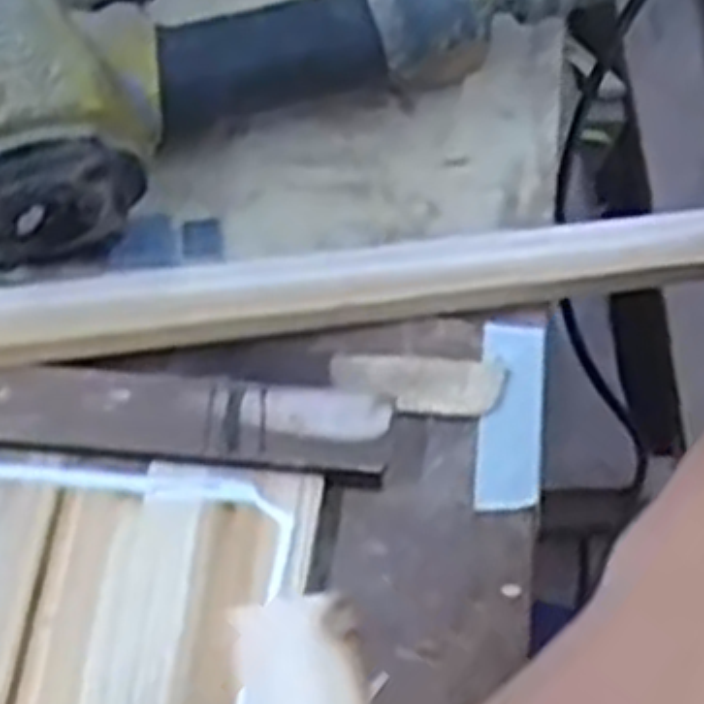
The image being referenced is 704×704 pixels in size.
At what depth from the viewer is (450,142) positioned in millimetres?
467

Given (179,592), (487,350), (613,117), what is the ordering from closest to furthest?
(179,592) → (487,350) → (613,117)

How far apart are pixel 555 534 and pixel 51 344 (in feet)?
2.58

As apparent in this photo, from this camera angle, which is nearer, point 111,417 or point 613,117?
point 111,417

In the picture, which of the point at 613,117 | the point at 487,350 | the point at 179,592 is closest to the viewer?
the point at 179,592

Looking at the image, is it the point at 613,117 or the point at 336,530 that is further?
the point at 613,117

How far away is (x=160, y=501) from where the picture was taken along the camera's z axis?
38.7cm

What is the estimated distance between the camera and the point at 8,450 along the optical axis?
0.39m

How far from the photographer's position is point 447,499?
1.301 feet

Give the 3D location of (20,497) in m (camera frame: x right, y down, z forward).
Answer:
(-0.100, 0.044, 0.388)

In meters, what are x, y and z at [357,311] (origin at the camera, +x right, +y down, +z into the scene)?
(0.002, -0.013, 0.422)

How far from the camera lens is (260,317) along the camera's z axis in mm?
416

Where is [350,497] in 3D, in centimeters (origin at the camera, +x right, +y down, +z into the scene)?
(-0.1, 4.5, 39.7)

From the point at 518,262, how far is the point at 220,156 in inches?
4.64

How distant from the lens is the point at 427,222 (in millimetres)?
455

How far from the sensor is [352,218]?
45.5 centimetres

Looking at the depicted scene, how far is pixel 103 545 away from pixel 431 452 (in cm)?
10.4

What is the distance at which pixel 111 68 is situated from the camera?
42.0 centimetres

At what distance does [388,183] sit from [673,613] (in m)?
0.26

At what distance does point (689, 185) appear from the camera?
3.930 ft

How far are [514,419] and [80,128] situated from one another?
0.17 meters

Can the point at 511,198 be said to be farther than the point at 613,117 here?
No

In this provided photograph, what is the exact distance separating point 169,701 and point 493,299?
164mm
